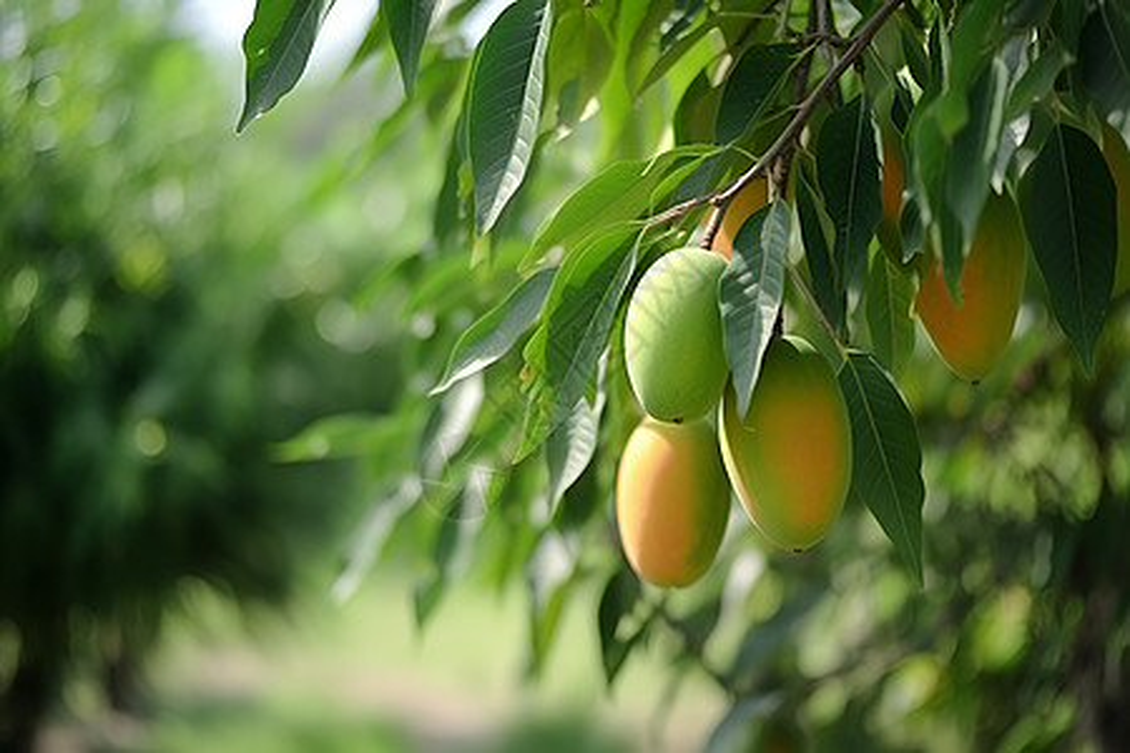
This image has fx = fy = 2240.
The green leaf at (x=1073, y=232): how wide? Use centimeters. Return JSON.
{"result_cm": 4.7}
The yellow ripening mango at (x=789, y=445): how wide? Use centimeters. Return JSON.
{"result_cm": 6.6}
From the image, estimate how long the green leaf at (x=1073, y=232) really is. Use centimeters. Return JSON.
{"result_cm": 13.1}
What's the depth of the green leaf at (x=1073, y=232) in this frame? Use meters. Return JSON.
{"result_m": 1.203}
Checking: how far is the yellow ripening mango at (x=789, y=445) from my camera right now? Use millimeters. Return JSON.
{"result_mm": 1153}
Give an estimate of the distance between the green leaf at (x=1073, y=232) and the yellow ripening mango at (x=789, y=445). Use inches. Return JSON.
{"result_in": 7.9}
